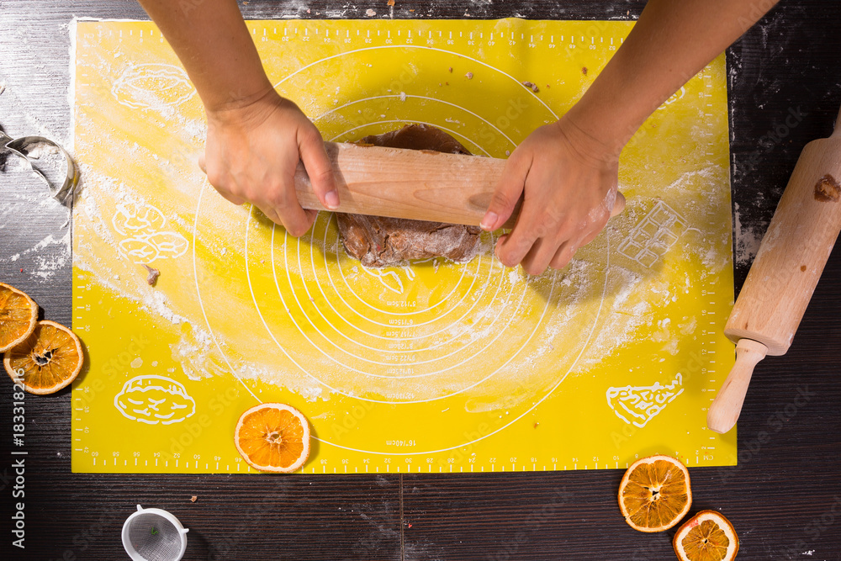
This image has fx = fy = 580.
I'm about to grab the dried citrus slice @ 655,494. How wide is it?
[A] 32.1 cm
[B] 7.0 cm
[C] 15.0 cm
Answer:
[B]
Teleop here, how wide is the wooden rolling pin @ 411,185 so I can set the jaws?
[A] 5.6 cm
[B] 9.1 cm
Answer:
[A]
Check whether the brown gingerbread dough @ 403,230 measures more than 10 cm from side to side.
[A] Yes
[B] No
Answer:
[A]
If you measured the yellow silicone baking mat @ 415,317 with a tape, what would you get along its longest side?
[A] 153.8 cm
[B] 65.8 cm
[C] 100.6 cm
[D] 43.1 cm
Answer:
[B]
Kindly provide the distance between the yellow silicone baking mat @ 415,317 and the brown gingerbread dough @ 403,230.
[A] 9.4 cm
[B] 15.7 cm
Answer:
[A]
